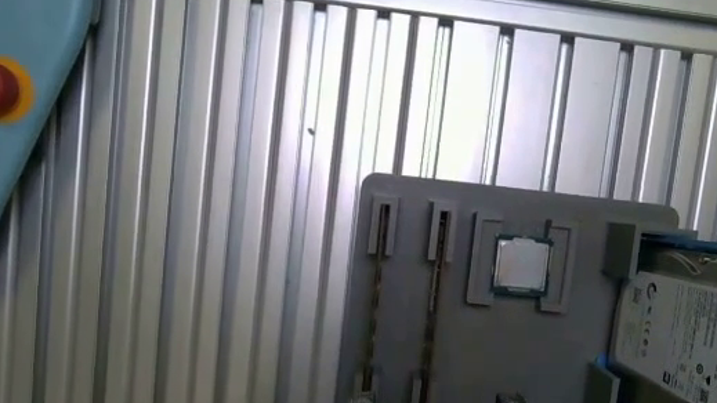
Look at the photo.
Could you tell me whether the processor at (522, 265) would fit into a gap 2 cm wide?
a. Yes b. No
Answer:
b
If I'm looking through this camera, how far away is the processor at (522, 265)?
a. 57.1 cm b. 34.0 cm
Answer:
b
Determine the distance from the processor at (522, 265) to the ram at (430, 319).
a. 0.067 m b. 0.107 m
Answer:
a
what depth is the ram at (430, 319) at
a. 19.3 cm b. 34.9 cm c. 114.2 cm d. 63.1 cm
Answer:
b
